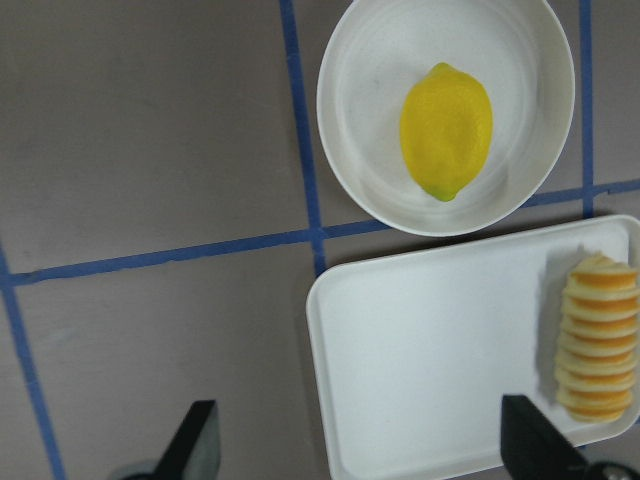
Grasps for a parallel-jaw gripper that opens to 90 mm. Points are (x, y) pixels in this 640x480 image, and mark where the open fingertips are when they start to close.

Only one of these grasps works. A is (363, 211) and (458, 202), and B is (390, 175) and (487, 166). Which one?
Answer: B

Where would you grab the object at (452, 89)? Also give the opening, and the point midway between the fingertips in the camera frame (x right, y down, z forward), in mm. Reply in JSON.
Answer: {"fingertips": [[382, 129], [496, 131]], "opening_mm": 85, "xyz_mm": [84, -78, 332]}

